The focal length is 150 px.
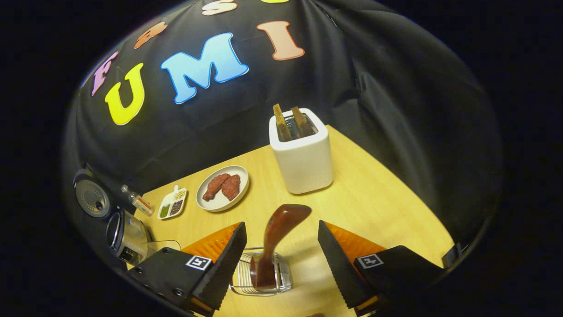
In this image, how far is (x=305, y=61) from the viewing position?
578 mm

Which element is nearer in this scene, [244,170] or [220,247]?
[220,247]

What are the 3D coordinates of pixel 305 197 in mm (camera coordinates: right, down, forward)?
(58, 105, 343)

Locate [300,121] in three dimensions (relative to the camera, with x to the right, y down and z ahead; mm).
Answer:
(37, -81, 277)

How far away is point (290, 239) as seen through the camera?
0.257 m

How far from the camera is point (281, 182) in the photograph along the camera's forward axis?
0.411 metres

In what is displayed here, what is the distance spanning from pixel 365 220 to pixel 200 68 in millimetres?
822

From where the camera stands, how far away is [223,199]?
41.1cm

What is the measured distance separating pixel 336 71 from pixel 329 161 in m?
0.651

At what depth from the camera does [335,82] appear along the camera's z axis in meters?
0.650

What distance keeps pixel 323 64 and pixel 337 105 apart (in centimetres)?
26.7

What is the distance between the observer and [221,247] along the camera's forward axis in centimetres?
8.3

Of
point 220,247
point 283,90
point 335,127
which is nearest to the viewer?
point 220,247

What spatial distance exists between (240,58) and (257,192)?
2.075 ft

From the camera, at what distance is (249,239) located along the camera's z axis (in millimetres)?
279

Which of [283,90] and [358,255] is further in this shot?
[283,90]

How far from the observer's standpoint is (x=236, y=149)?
0.697 metres

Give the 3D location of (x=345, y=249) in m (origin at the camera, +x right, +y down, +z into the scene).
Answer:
(0.047, 0.074, 0.080)

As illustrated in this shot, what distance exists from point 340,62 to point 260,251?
37.48 inches

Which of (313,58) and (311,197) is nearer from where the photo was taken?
(311,197)

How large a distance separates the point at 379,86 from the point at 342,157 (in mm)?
538

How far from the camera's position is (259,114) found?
650 mm

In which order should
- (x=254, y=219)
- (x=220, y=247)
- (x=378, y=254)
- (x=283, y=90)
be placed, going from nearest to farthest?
(x=378, y=254)
(x=220, y=247)
(x=254, y=219)
(x=283, y=90)
